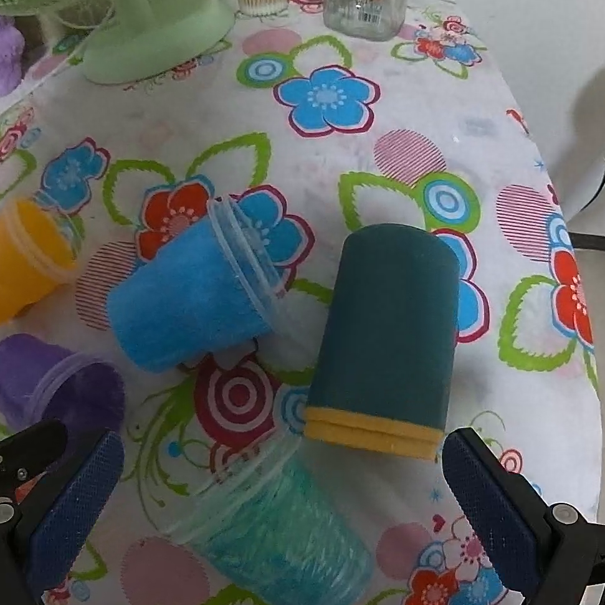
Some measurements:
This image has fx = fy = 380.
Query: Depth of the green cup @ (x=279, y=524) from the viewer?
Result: about 13.4 centimetres
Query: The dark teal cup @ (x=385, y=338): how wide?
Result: about 6.3 centimetres
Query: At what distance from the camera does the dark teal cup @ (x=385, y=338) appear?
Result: about 16.2 centimetres
